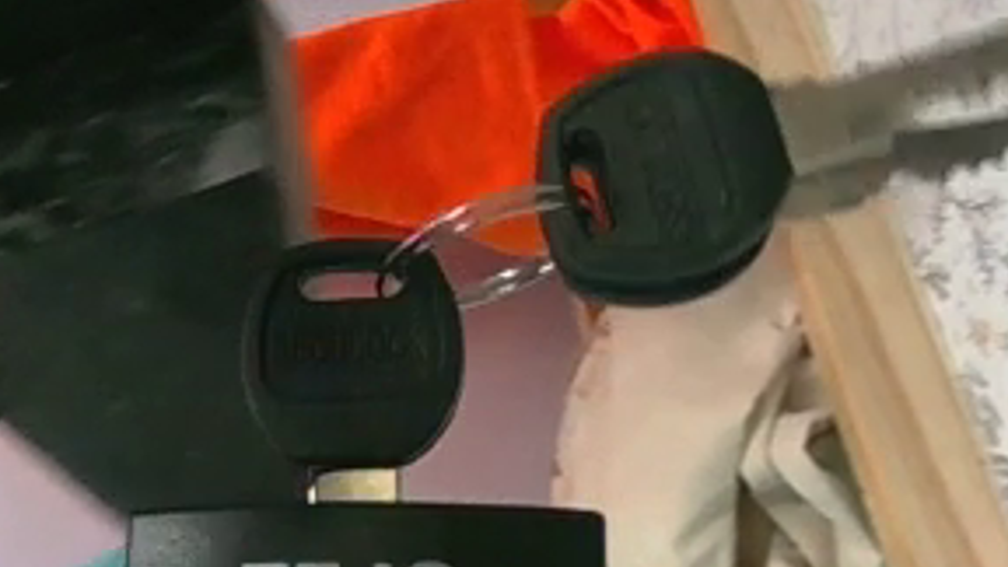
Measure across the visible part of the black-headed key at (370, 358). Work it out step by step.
Physical size ≈ 2.2 cm
Edge pixels: (246, 358), (463, 358)
Apparent size = 463 - 246 = 217 px
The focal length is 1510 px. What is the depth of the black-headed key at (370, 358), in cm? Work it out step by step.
Depth = focal length * physical size / apparent size = 1510 * 2.2 / 217 = 15.3 cm
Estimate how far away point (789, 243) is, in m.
0.633
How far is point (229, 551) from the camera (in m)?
0.138
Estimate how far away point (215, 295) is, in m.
0.176
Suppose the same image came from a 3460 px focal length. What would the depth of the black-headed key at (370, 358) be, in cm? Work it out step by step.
Depth = focal length * physical size / apparent size = 3460 * 2.2 / 217 = 35.1 cm
